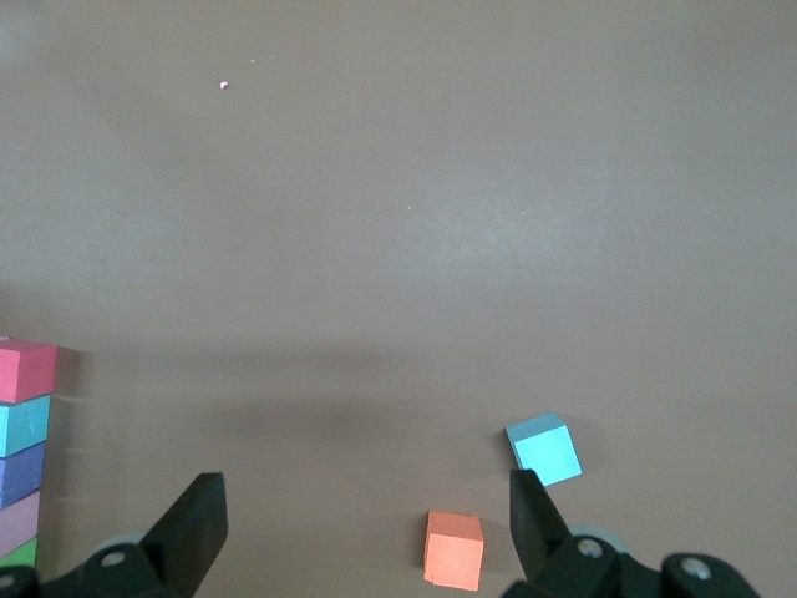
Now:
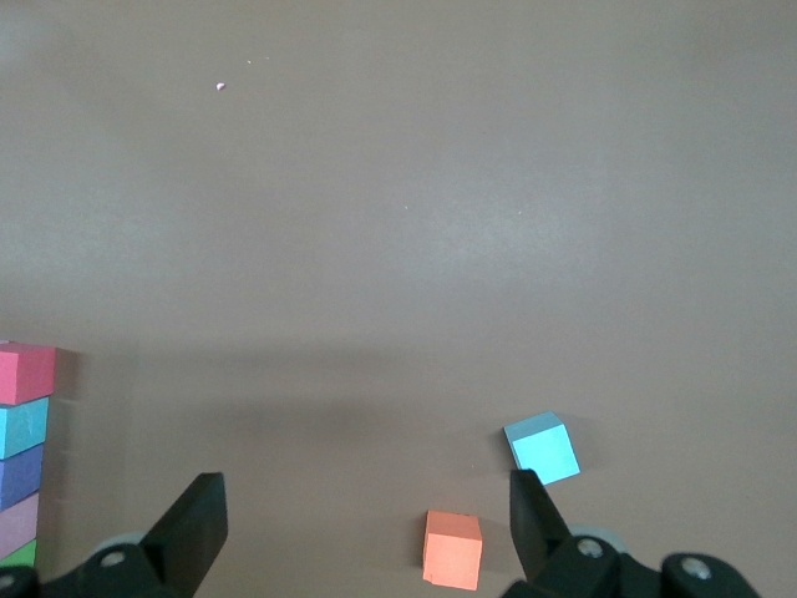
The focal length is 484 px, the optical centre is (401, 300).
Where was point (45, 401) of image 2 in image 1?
[46, 399]
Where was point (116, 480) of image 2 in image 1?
[117, 478]
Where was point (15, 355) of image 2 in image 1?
[16, 353]
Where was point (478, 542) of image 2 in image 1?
[479, 543]
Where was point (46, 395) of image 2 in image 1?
[47, 393]
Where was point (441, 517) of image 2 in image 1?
[442, 518]
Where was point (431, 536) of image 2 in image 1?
[432, 536]
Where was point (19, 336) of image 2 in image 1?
[21, 334]
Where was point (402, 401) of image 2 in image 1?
[404, 401]
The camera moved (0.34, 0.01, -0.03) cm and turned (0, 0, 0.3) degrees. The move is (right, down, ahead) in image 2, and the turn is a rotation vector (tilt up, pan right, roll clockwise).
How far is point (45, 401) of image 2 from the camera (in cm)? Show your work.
In image 1: (46, 399)
Lens distortion: small
Corrected for the turn = (46, 399) rotated by (0, 0, -0.3) degrees = (47, 401)
Shift in x = 47 − 45 = 2 px, too small to triangulate
Depth ≈ 60.5 cm
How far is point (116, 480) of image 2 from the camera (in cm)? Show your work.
In image 1: (117, 478)
Lens distortion: small
Corrected for the turn = (117, 478) rotated by (0, 0, -0.3) degrees = (118, 479)
Shift in x = 118 − 116 = 2 px, too small to triangulate
Depth ≈ 61.2 cm
